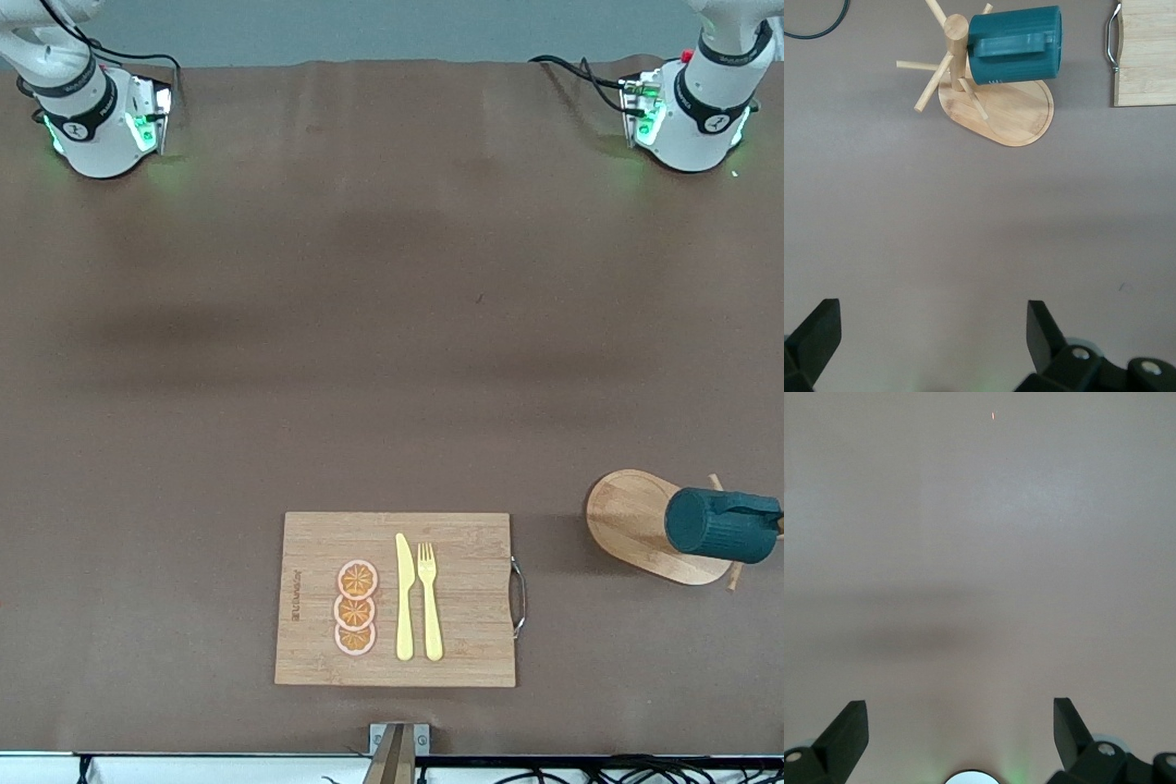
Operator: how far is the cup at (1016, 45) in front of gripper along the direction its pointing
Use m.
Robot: About 0.181 m.
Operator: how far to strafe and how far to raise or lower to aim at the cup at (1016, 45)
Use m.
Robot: Right 0.075 m; up 0.207 m.
